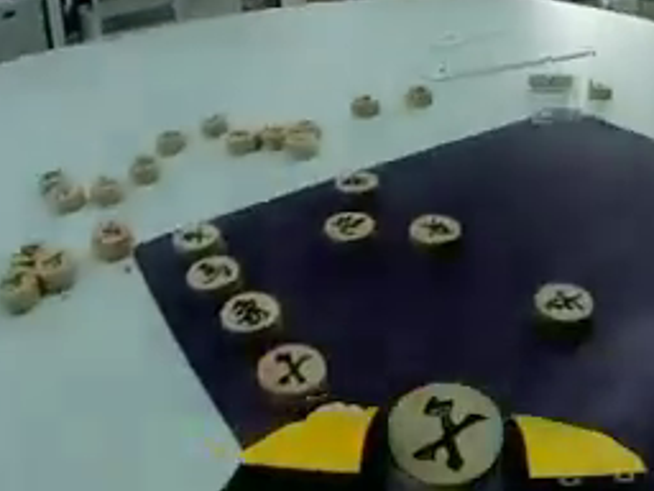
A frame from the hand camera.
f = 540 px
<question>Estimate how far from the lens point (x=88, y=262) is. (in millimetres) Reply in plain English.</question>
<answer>The distance from the camera to point (x=88, y=262) is 293 mm.</answer>
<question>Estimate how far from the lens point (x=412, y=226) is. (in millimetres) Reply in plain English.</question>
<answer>The distance from the camera to point (x=412, y=226) is 282 mm.</answer>
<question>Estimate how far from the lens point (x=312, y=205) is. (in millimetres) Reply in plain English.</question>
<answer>The distance from the camera to point (x=312, y=205) is 332 mm.</answer>
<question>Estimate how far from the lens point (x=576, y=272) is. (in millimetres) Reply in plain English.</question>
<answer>The distance from the camera to point (x=576, y=272) is 254 mm.</answer>
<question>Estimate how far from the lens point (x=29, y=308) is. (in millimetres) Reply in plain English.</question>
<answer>The distance from the camera to point (x=29, y=308) is 259 mm.</answer>
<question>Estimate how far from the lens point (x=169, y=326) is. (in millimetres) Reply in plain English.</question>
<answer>The distance from the camera to point (x=169, y=326) is 245 mm.</answer>
